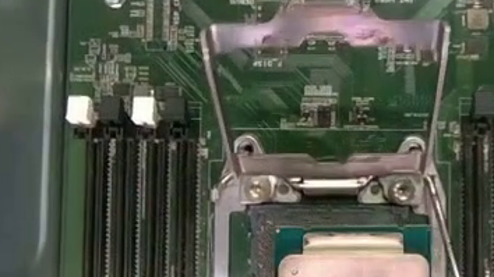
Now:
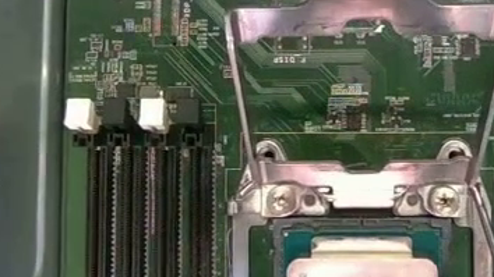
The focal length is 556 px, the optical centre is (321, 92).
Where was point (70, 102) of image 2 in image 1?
[71, 99]
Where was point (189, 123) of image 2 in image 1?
[176, 118]
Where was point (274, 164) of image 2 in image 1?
[252, 157]
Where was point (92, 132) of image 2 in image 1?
[90, 126]
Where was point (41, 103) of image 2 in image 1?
[45, 100]
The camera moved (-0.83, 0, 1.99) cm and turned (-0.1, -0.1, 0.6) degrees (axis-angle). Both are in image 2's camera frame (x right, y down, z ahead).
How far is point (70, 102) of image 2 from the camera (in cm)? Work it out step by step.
Match in image 1: (71, 99)
Lens distortion: small
With the camera's turn undone = (71, 99) rotated by (0.1, 0.1, -0.6) degrees = (72, 101)
Parallax in x = 72 − 70 = 2 px, too small to triangulate
Depth ≈ 15.0 cm
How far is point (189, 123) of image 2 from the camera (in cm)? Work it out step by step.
Match in image 1: (176, 118)
Lens distortion: small
With the camera's turn undone = (176, 118) rotated by (0.1, 0.1, -0.6) degrees = (177, 119)
Parallax in x = 177 − 189 = -12 px
Pixels from centre = 177 − 321 = -144 px
Depth = (focal length × move right − pixels from centre × move ahead) / parallax = (556 × (-0.83) − (-144) × 1.99) / (-12) = (-461.48 − (-286.56)) / (-12) = -174.92 / (-12) = 14.6 cm
